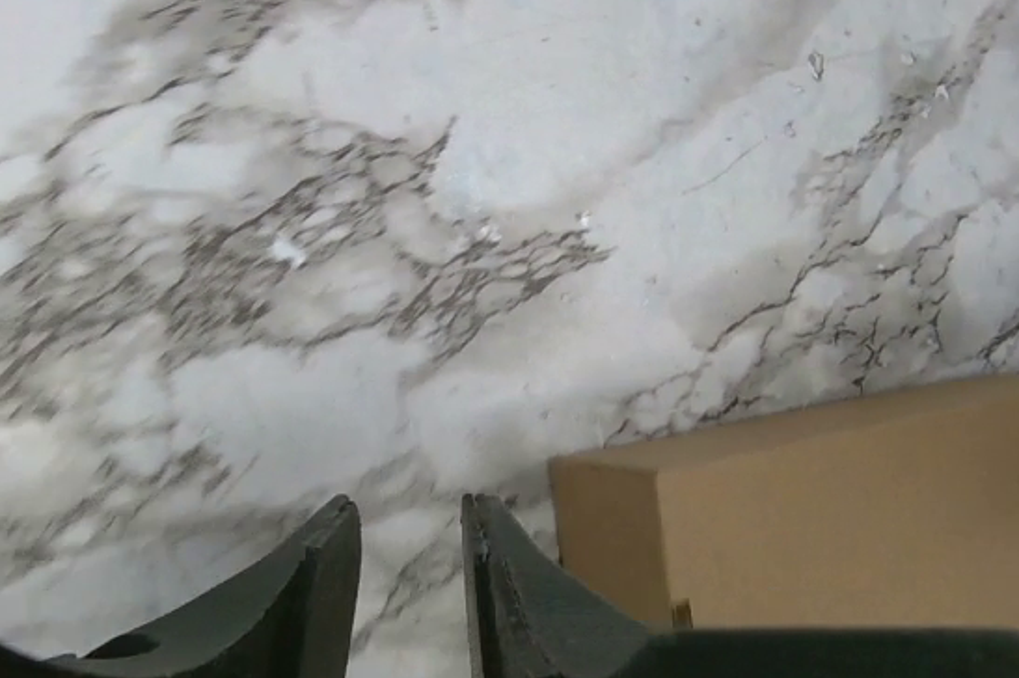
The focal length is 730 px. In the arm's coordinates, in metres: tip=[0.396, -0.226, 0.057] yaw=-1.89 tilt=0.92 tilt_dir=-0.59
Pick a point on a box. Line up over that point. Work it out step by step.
Box: at (880, 509)
Where the gripper would land: (361, 491)
Error right in the image ~ 0.119 m
Error up in the image ~ -0.004 m
Image right, in the arm's axes = (cos(yaw), sin(yaw)) = (cos(-1.89), sin(-1.89)) = (-0.314, -0.949)
Image up, in the arm's axes = (-sin(yaw), cos(yaw)) = (0.949, -0.314)
Move = error right * image right + error up * image up = 0.119 * (-0.314, -0.949) + (-0.004) * (0.949, -0.314) = (-0.041, -0.112) m
New position = tip + move = (0.396, -0.226) + (-0.041, -0.112) = (0.355, -0.338) m
Distance to move = sqrt((-0.041)**2 + (-0.112)**2) = 0.119 m
Lined up before moving (within 0.02 m)? 0.119 >= 0.02, so no
